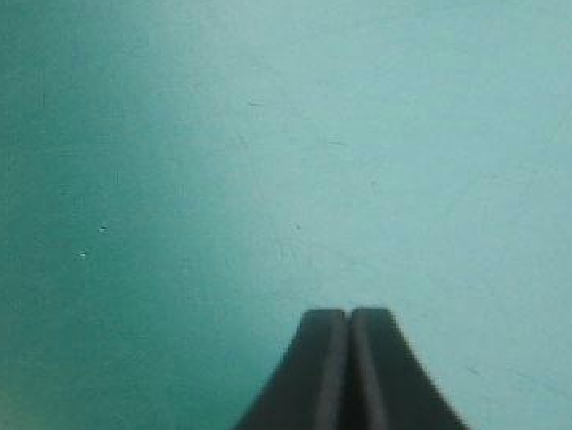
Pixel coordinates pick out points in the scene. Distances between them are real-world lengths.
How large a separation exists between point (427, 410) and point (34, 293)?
0.302 m

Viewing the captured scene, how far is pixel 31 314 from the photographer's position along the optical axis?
14.18 inches

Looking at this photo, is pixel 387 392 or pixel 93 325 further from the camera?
pixel 93 325

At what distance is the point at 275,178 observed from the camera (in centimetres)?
37.0

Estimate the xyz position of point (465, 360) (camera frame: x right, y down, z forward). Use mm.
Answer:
(80, 65, 352)

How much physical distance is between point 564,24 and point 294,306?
0.635ft

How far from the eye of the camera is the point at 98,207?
1.210 feet

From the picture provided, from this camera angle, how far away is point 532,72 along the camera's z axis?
378 mm

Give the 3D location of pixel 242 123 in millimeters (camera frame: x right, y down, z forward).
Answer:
(-21, -43, 375)

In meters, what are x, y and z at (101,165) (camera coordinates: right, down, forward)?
(-0.085, -0.023, 0.373)

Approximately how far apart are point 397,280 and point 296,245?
4.9 centimetres

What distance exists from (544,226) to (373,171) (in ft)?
0.275

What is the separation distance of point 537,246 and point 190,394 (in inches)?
6.65

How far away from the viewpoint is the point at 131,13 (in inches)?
15.24

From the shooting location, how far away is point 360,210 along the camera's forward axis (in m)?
0.366

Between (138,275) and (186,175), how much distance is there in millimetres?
50

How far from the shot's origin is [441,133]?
0.373m

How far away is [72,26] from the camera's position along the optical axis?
38.6 centimetres

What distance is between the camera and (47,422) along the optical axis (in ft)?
1.153
